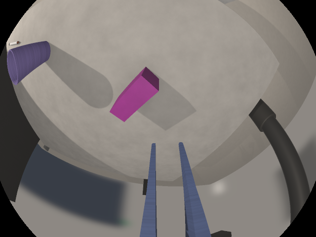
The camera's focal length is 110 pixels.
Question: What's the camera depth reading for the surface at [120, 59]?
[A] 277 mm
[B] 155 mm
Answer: B

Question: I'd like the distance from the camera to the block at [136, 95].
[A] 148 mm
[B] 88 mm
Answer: A

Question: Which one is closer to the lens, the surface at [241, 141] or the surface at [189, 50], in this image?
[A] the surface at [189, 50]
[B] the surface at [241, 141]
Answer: A

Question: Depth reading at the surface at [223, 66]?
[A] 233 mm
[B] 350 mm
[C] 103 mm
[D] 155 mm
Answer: D

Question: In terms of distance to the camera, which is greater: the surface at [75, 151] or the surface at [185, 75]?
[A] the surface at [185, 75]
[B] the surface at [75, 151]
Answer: B

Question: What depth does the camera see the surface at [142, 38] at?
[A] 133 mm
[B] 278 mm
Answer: A

